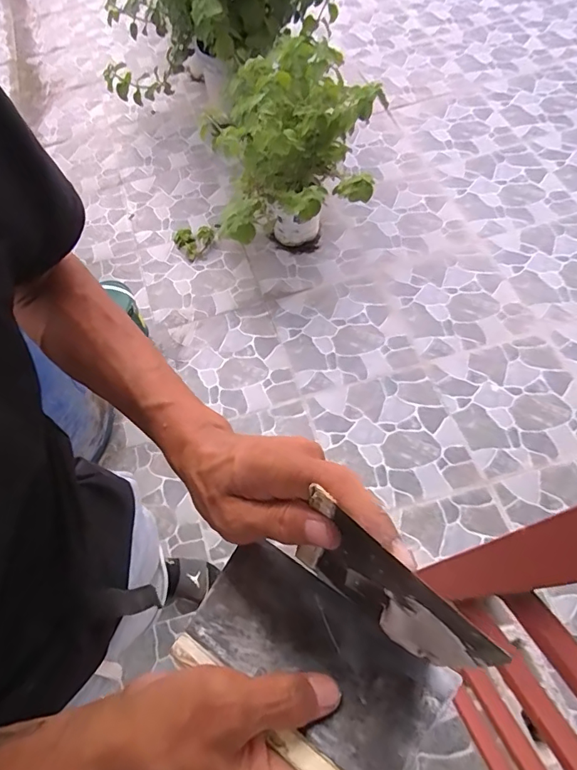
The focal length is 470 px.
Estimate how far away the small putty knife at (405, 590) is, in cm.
23.2
